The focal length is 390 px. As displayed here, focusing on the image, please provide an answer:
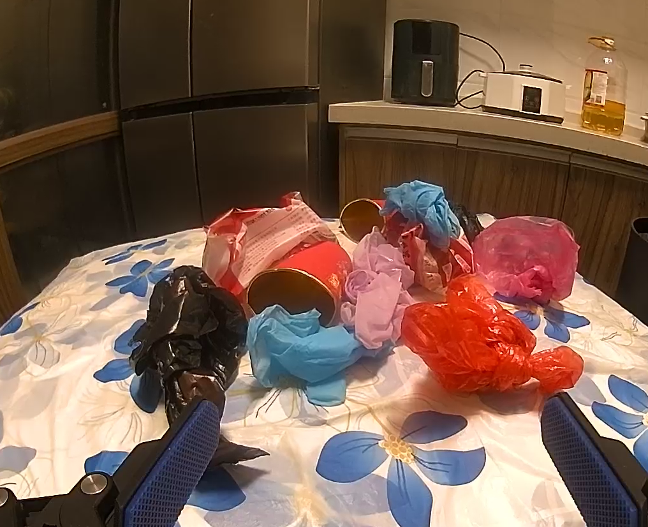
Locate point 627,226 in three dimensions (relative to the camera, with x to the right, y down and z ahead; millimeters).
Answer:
(792, -115, 814)

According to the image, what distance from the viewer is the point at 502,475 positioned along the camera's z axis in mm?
196

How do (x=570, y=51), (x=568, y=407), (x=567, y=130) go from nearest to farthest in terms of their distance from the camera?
(x=568, y=407), (x=567, y=130), (x=570, y=51)

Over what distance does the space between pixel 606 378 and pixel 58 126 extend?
1.40m

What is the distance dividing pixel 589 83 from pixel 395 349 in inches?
49.03

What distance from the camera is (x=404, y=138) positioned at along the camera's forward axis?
3.208 ft

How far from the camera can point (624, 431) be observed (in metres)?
0.21

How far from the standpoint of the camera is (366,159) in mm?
1041

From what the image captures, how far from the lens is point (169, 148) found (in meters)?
1.11

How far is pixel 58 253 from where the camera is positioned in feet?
3.64

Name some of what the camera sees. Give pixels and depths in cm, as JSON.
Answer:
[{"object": "knotted red bag", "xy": [477, 344], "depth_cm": 23.5}, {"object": "blue glove", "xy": [298, 351], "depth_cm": 25.6}, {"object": "grey fridge", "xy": [228, 41], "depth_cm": 89.8}, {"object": "black bag", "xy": [190, 328], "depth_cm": 23.2}, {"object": "red can", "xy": [305, 281], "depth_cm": 30.1}, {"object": "pink bag", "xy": [528, 255], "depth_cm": 35.9}]

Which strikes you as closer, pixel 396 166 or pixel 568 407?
pixel 568 407

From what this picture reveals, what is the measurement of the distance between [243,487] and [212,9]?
109.0cm

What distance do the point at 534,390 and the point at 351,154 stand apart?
0.89 m

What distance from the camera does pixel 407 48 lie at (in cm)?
113.7

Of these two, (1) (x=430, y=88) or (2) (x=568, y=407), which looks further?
(1) (x=430, y=88)

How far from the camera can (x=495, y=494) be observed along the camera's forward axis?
0.18 metres

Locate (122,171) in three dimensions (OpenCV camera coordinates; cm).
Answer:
(-74.3, -34.2, 128.4)
